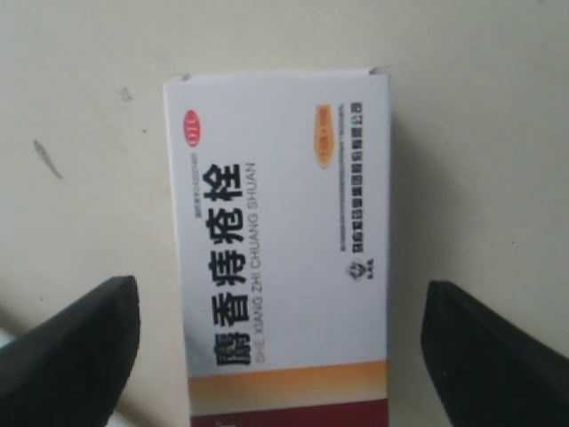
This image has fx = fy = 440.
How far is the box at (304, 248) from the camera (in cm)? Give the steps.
Real size: about 5.7 cm
Opposite edges: (178, 252), (388, 247)
Apparent size = sqrt((388 - 178)^2 + (252 - 247)^2) = 210 px
Depth = focal length * real size / apparent size = 440 * 5.7 / 210 = 11.9 cm
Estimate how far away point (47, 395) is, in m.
0.074
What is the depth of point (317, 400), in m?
0.126
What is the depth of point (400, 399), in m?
0.165
